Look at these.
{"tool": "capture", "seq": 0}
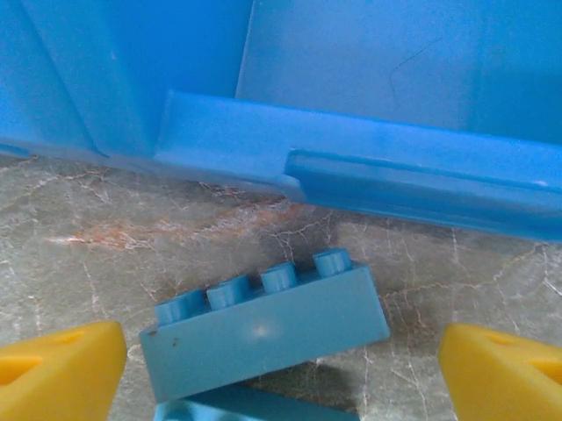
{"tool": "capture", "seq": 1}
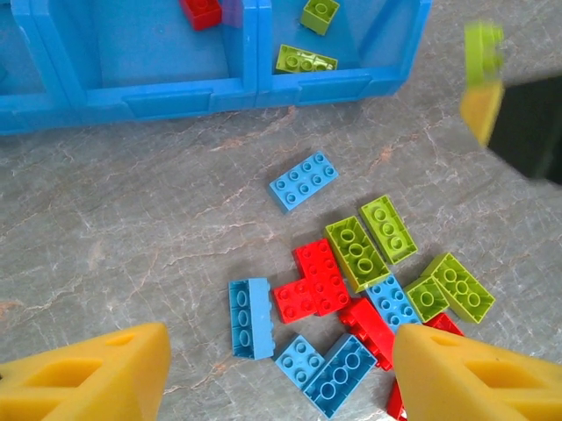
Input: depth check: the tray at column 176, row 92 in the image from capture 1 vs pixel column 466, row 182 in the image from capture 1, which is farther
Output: pixel column 466, row 182 in the image from capture 1
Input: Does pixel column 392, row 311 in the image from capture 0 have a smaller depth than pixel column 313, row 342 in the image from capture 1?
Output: yep
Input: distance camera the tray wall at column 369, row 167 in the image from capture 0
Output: 68 mm
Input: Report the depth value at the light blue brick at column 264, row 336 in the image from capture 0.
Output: 88 mm
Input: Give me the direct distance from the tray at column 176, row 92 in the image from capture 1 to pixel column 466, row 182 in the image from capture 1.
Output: 321 mm
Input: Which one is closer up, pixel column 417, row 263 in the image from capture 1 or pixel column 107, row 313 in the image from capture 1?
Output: pixel column 107, row 313 in the image from capture 1
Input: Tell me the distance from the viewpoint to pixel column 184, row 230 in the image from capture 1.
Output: 319 mm
